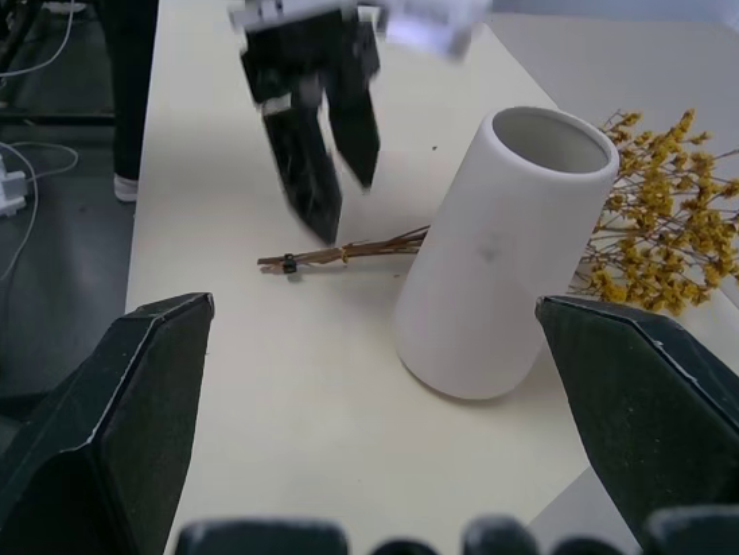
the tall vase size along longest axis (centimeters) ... 15.1
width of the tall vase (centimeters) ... 6.8
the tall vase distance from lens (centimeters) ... 21.4
